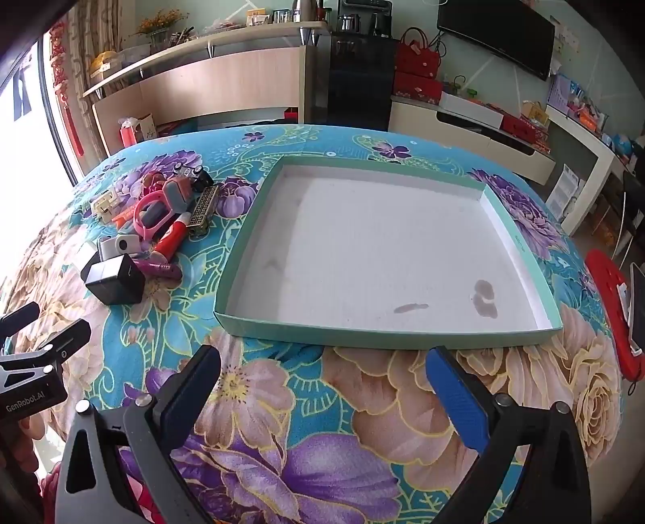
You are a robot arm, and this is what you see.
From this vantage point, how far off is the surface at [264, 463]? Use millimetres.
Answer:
Roughly 117 millimetres from the viewpoint.
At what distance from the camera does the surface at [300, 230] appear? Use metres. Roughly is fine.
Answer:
Its depth is about 0.24 metres.
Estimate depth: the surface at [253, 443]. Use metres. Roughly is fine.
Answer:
The depth is 0.12 metres.
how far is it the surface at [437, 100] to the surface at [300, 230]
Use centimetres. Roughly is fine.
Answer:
Around 149 centimetres.
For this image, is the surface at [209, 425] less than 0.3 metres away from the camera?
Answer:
yep
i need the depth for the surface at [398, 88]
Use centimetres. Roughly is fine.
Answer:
It's roughly 107 centimetres from the lens.
